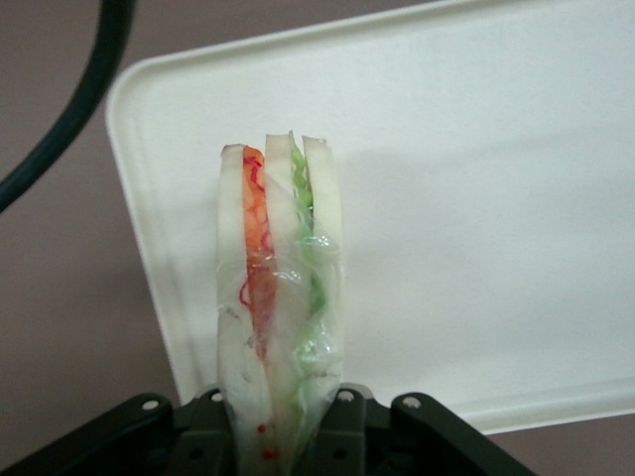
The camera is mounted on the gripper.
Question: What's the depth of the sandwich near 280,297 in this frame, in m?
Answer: The distance between the lens and the sandwich near 280,297 is 0.112 m.

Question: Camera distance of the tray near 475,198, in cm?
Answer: Along the camera's viewing axis, the tray near 475,198 is 23.8 cm out.

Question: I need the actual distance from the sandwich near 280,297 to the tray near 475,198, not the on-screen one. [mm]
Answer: The Euclidean distance from the sandwich near 280,297 to the tray near 475,198 measures 172 mm.

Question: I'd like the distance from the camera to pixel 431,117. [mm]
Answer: Along the camera's viewing axis, pixel 431,117 is 230 mm out.

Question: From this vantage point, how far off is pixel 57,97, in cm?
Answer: Looking through the camera, pixel 57,97 is about 23.2 cm away.

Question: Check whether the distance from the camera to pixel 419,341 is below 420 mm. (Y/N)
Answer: Y

